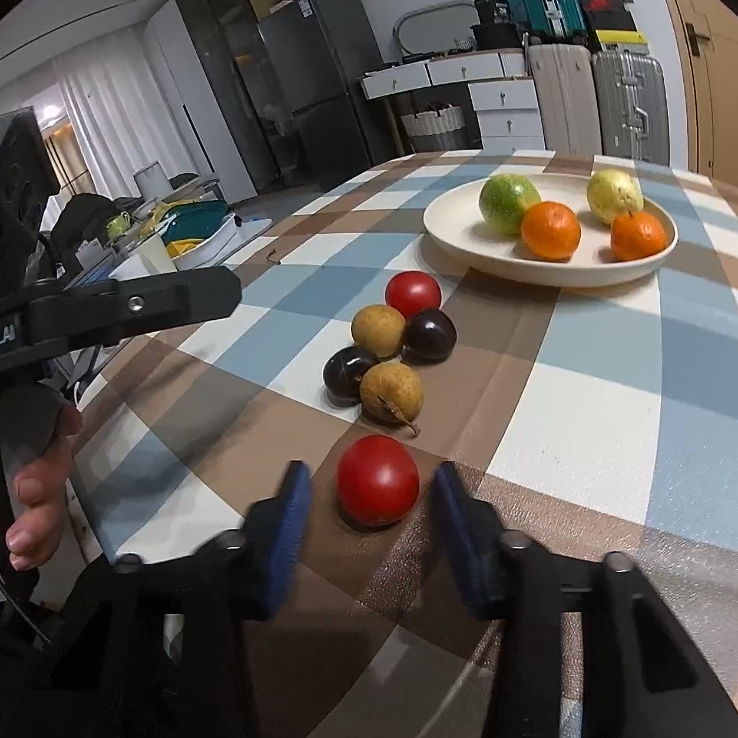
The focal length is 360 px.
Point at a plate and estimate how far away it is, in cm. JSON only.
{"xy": [453, 221], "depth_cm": 27.4}
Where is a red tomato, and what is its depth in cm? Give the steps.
Pixel: (378, 476)
Opposite edges: (378, 434), (378, 526)
Apparent size = 526 - 434 = 92 px
Actual size ≈ 3.2 cm
Distance from the camera = focal length * actual size / apparent size = 360 * 3.2 / 92 = 12.5 cm
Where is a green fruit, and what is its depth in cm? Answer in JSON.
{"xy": [506, 197], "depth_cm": 21.6}
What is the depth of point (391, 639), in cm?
9.6
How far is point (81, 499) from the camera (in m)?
0.178
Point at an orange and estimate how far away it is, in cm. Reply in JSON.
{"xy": [548, 227], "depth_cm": 19.0}
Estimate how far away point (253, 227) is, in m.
0.841
